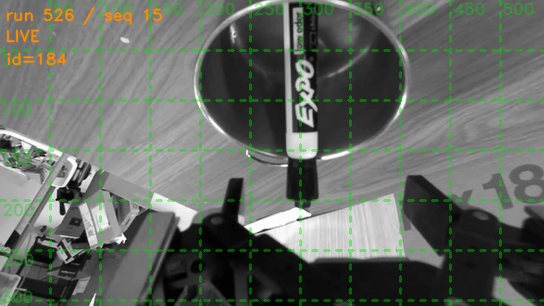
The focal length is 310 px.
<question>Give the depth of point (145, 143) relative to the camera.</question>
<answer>30.8 cm</answer>
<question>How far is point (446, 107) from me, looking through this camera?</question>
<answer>22.6 cm</answer>
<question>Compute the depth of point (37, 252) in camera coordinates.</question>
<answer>277.7 cm</answer>
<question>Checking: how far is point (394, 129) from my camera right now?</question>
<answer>25.0 cm</answer>
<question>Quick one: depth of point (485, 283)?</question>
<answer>7.5 cm</answer>
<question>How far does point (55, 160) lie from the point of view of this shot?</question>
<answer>133.8 cm</answer>
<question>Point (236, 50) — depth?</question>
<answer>19.5 cm</answer>
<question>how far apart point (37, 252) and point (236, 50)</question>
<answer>344.1 cm</answer>
